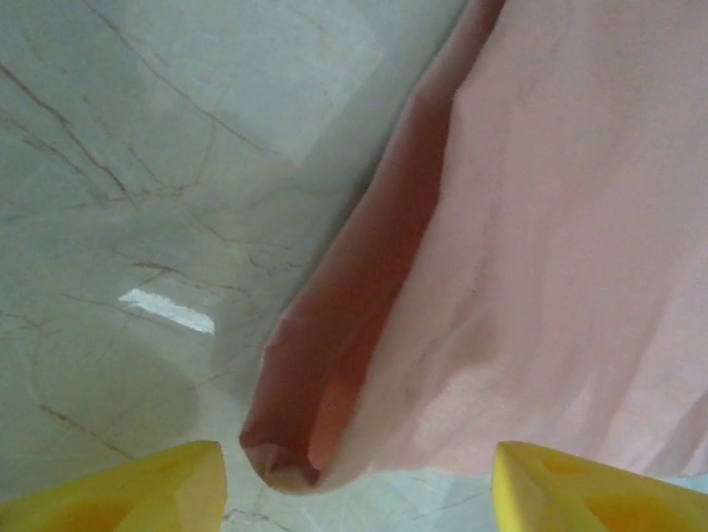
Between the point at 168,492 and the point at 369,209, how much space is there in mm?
55

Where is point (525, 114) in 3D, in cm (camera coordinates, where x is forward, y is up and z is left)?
(10.0, 3.0, -3.5)

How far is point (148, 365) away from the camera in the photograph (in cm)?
8.2

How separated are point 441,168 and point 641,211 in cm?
8.2

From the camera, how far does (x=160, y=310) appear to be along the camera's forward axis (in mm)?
78

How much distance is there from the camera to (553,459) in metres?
0.080

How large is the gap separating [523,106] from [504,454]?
66 mm

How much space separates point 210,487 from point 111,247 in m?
0.044

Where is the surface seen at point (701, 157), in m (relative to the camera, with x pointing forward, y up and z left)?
(0.146, 0.032, -0.103)

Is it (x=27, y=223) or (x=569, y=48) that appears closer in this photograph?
(x=27, y=223)

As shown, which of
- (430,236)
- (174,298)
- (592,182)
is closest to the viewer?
(174,298)

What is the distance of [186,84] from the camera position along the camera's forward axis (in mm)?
65

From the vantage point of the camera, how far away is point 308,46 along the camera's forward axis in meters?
0.071

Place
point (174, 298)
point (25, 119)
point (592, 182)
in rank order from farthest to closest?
point (592, 182), point (174, 298), point (25, 119)

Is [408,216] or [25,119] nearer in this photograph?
[25,119]

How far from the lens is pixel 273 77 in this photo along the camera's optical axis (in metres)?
0.071

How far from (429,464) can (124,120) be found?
0.401ft

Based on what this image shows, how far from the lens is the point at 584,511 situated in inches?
2.51

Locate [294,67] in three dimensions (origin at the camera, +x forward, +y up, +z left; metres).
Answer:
(0.072, 0.028, 0.009)

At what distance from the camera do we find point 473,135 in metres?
0.095

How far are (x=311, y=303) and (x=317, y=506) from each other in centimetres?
6.4

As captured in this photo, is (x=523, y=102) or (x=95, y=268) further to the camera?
(x=523, y=102)

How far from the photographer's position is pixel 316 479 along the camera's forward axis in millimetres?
108
